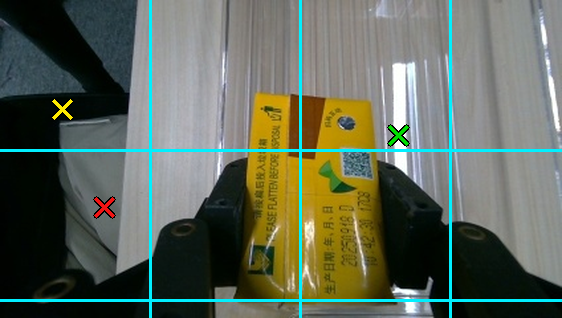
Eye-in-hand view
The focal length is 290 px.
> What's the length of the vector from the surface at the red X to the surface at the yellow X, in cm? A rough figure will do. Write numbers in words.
nineteen centimetres
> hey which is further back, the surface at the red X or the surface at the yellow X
the surface at the yellow X
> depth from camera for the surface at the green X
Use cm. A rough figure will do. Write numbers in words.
twenty-one centimetres
